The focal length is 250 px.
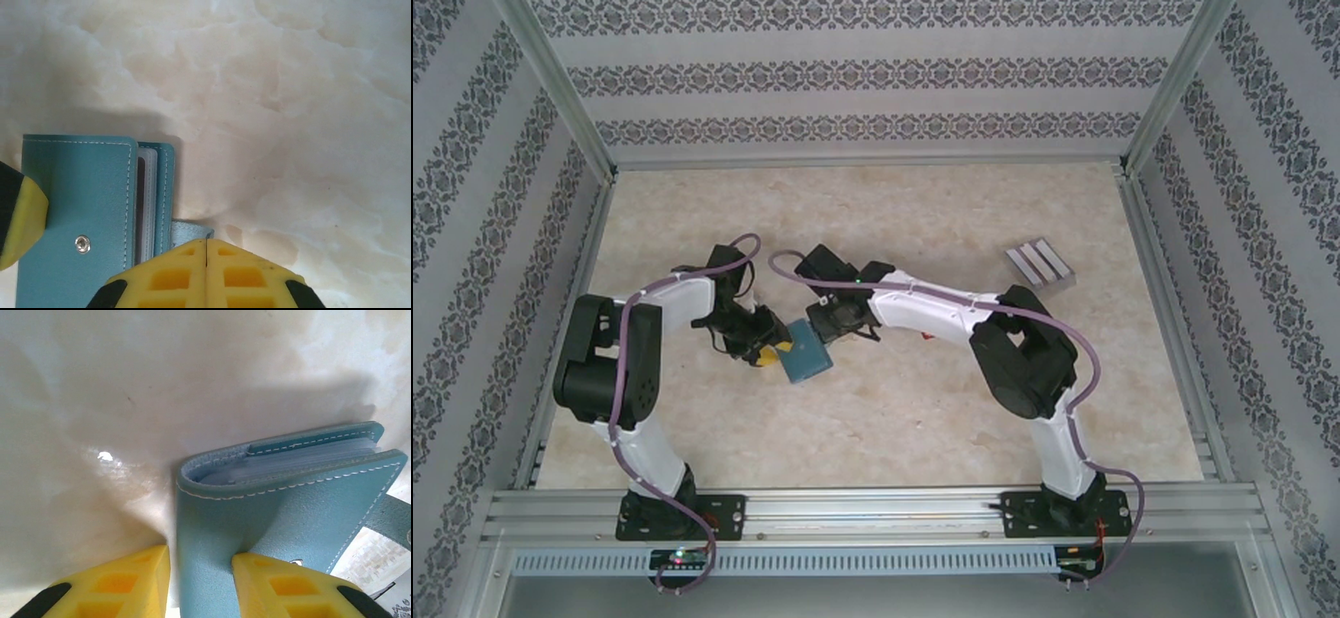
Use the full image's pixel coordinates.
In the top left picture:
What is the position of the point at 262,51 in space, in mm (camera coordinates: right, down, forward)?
(30, -54, 130)

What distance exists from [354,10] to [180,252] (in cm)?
14.0

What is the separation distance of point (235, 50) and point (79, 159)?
3.76 inches

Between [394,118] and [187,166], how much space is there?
0.352 ft

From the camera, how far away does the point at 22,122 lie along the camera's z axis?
0.14 meters

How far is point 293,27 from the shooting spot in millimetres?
128

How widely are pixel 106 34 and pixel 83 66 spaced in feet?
0.07

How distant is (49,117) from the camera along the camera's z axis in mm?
143

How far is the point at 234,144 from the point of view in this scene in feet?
0.44

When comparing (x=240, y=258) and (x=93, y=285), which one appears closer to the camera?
(x=240, y=258)

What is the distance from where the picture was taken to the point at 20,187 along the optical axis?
97 millimetres

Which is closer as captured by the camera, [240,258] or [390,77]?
[240,258]

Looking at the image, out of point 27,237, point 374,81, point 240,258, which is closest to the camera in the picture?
point 240,258

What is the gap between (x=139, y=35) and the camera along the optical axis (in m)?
0.14

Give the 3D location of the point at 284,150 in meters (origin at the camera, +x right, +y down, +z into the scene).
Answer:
(0.041, -0.003, 0.130)

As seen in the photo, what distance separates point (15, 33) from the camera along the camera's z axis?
0.14 meters

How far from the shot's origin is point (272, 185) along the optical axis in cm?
13.2
